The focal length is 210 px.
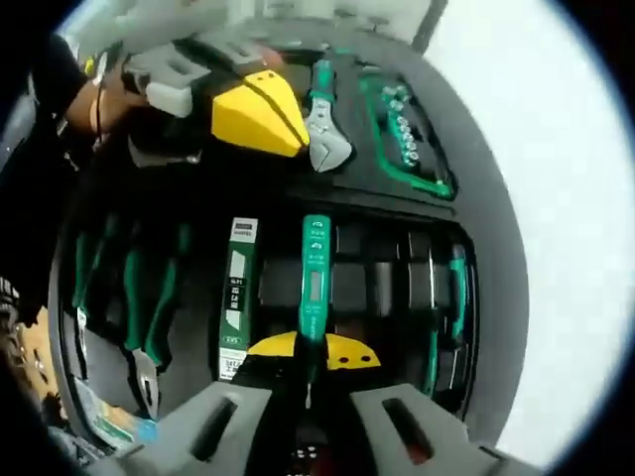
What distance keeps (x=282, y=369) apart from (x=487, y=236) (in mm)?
234

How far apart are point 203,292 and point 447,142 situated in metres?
0.313

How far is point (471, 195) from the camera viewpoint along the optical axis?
0.605 ft

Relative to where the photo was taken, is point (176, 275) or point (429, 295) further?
point (429, 295)

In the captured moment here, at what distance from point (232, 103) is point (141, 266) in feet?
0.385

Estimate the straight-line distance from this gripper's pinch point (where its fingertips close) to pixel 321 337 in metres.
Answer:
0.021

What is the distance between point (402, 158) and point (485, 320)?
6.85 inches

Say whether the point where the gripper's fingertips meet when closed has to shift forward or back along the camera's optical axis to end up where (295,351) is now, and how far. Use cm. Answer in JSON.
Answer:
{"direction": "back", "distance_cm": 4.2}

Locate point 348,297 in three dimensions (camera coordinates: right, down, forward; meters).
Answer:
(0.020, 0.036, 0.122)

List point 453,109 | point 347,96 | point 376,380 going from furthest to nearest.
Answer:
point 453,109 → point 347,96 → point 376,380

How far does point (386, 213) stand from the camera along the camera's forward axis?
0.474 feet

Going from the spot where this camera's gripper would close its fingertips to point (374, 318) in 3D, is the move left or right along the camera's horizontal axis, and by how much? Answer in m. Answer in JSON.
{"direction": "right", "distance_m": 0.025}

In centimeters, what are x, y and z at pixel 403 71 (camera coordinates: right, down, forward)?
(18.4, -34.7, 30.8)

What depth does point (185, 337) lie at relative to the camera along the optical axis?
97 mm

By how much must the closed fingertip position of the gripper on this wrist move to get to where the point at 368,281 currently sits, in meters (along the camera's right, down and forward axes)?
(0.022, -0.028, 0.000)

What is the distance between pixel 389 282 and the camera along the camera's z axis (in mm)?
130

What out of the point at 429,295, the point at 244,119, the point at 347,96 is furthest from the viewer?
the point at 347,96

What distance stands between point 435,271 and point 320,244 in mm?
90

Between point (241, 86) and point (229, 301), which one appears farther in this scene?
point (229, 301)

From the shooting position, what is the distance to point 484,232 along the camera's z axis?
0.174 metres

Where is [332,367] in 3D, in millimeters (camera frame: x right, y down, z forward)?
(7, 53, 74)

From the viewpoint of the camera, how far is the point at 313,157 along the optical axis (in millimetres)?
148

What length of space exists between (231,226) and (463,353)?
0.664 feet

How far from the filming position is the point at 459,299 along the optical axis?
13.2 centimetres

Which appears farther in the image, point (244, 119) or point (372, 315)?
point (372, 315)

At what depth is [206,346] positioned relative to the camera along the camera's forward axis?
9.8cm

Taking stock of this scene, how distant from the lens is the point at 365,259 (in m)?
0.132
